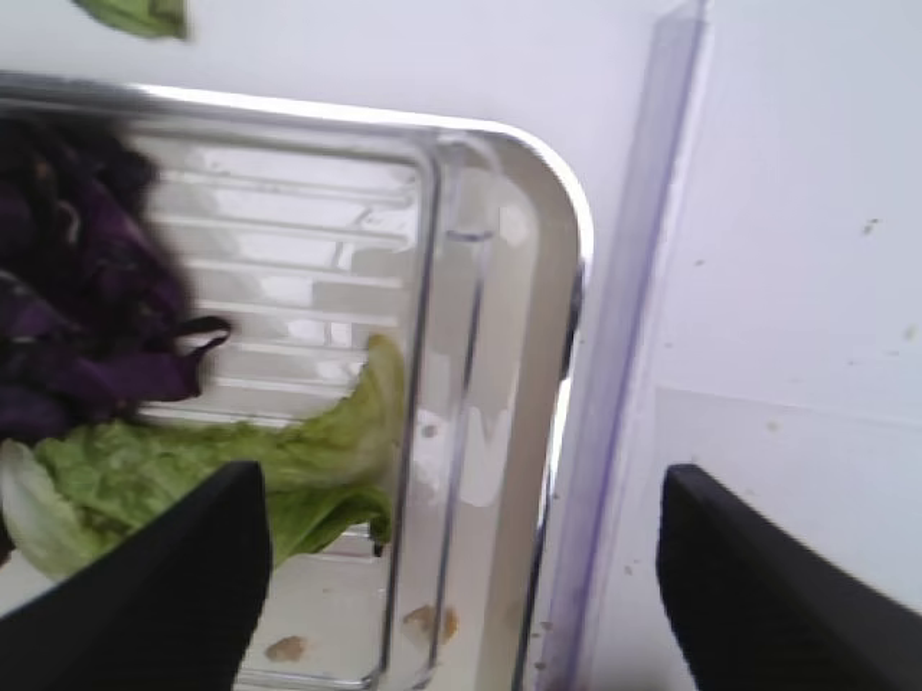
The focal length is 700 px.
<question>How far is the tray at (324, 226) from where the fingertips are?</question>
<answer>10.6 centimetres, roughly.</answer>
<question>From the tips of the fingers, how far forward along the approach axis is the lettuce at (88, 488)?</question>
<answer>6.4 centimetres or so.</answer>
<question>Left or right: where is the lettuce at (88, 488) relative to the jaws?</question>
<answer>Easy: left.</answer>
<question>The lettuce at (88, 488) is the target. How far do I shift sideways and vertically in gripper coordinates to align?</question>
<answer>The gripper should go 10.1 centimetres left and 3.8 centimetres down.</answer>
